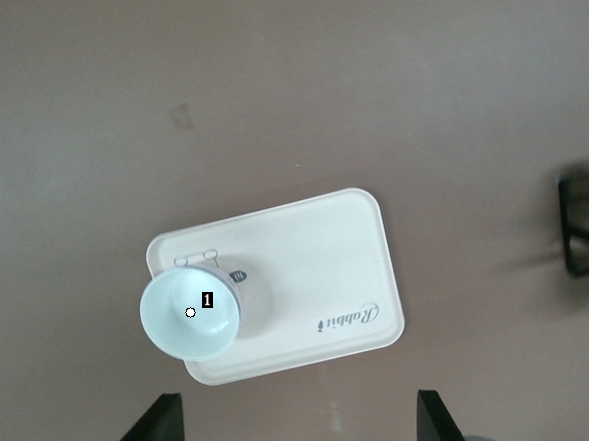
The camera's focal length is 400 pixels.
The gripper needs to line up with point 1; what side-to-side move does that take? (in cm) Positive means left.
17.0

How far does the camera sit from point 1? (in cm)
51.9

